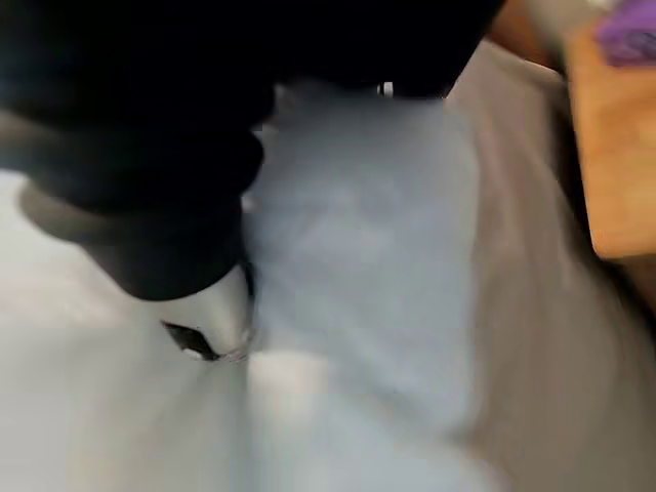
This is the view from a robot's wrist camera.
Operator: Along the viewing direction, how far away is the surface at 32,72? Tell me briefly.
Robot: It's roughly 85 millimeters from the lens.
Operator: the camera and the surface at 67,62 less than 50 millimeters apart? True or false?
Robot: False
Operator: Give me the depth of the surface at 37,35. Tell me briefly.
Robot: That's 79 millimeters.
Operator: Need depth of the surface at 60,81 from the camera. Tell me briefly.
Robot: It's 89 millimeters away.
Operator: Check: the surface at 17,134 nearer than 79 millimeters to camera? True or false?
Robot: False
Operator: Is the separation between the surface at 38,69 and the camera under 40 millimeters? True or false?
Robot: False
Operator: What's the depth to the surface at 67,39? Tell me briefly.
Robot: That's 82 millimeters.
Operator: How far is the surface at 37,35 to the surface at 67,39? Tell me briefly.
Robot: Somewhere around 7 millimeters.
